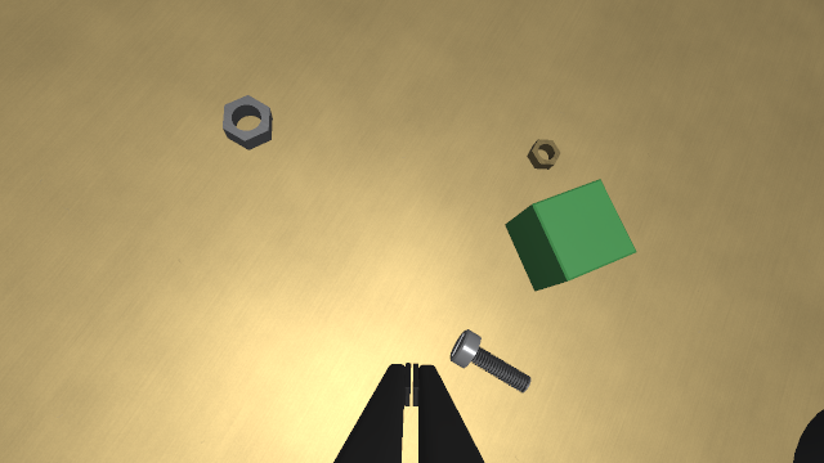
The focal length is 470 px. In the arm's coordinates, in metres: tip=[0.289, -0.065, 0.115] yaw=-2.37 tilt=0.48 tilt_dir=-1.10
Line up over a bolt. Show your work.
Bolt: pixel (487, 362)
Spot straight below the gripper: (402, 369)
Gap right in the picture: about 0.035 m
Gap up in the picture: about 0.004 m
Picture right, in the arm's axes = (cos(yaw), sin(yaw)) = (cos(-2.37), sin(-2.37)) = (-0.717, -0.697)
Picture up, in the arm's axes = (-sin(yaw), cos(yaw)) = (0.697, -0.717)
Move = gap right * picture right + gap up * picture up = 0.035 * (-0.717, -0.697) + 0.004 * (0.697, -0.717) = (-0.022, -0.027) m
Goal = tip + move = (0.289, -0.065) + (-0.022, -0.027) = (0.267, -0.092) m
Length of the move = sqrt((-0.022)^2 + (-0.027)^2) = 0.035 m
Lined up already (within 0.02 m)? 0.035 >= 0.02, so no
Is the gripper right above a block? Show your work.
Block: pixel (569, 236)
Spot straight below the gripper: (402, 369)
Gap right in the picture: about 0.062 m
Gap up in the picture: about 0.054 m
Picture right, in the arm's axes = (cos(yaw), sin(yaw)) = (cos(-2.37), sin(-2.37)) = (-0.717, -0.697)
Picture up, in the arm's axes = (-sin(yaw), cos(yaw)) = (0.697, -0.717)
Move = gap right * picture right + gap up * picture up = 0.062 * (-0.717, -0.697) + 0.054 * (0.697, -0.717) = (-0.007, -0.082) m
Goal = tip + move = (0.289, -0.065) + (-0.007, -0.082) = (0.282, -0.147) m
Length of the move = sqrt((-0.007)^2 + (-0.082)^2) = 0.082 m
Lined up (within 0.02 m)? 0.082 >= 0.02, so no
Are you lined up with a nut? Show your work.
Nut: pixel (549, 149)
Spot straight below the gripper: (402, 369)
Gap right in the picture: about 0.071 m
Gap up in the picture: about 0.106 m
Picture right, in the arm's axes = (cos(yaw), sin(yaw)) = (cos(-2.37), sin(-2.37)) = (-0.717, -0.697)
Picture up, in the arm's axes = (-sin(yaw), cos(yaw)) = (0.697, -0.717)
Move = gap right * picture right + gap up * picture up = 0.071 * (-0.717, -0.697) + 0.106 * (0.697, -0.717) = (0.023, -0.125) m
Goal = tip + move = (0.289, -0.065) + (0.023, -0.125) = (0.312, -0.190) m
Length of the move = sqrt(0.023^2 + (-0.125)^2) = 0.127 m
Lined up (within 0.02 m)? 0.127 >= 0.02, so no
